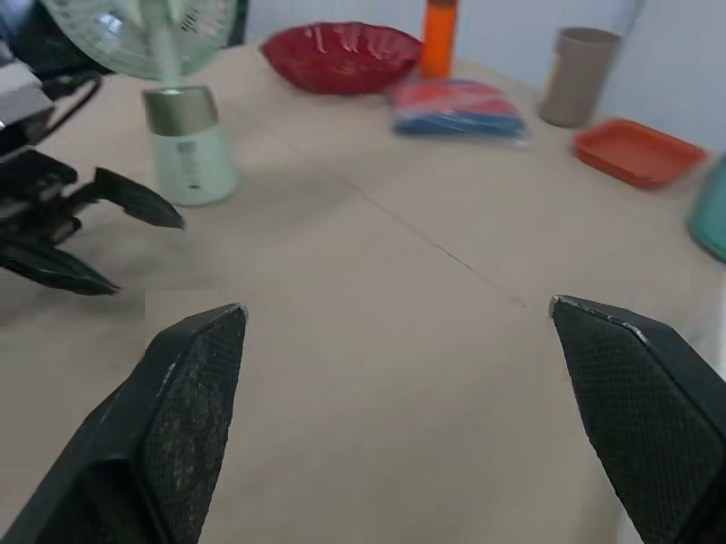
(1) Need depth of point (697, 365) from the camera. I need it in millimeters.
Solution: Around 66 mm.
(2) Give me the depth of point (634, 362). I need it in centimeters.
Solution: Around 7.1 cm.
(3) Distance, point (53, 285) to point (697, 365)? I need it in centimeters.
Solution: Around 32.4 cm.
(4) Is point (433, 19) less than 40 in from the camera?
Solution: Yes.
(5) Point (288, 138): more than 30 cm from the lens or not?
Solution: Yes.
